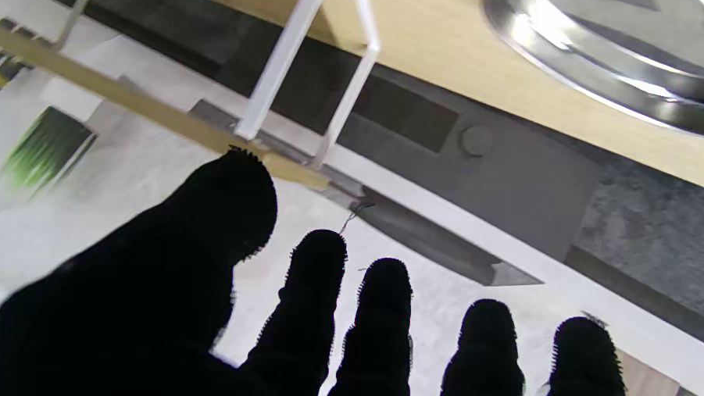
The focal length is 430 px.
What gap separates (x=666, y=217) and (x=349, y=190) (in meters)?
0.31

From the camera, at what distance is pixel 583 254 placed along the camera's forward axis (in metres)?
0.46

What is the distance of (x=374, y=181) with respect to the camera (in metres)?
0.46

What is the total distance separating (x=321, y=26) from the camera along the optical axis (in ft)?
1.33

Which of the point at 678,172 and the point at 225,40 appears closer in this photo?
the point at 678,172

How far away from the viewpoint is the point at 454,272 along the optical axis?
1.519ft

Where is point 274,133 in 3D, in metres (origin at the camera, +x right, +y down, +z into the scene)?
(-0.090, -0.075, 0.484)

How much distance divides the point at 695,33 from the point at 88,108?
0.59 meters

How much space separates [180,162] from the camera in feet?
1.61

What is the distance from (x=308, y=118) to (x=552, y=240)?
0.945 ft

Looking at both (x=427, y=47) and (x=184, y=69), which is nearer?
(x=427, y=47)

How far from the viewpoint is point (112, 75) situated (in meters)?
0.52

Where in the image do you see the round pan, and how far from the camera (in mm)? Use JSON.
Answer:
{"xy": [638, 74], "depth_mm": 264}

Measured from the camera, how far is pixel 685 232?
1.457ft

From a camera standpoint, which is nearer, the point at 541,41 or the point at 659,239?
the point at 541,41

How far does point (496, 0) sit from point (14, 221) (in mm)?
578

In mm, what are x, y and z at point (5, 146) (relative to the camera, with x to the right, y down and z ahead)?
(-453, -67, 516)

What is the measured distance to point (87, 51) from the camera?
52.7 cm
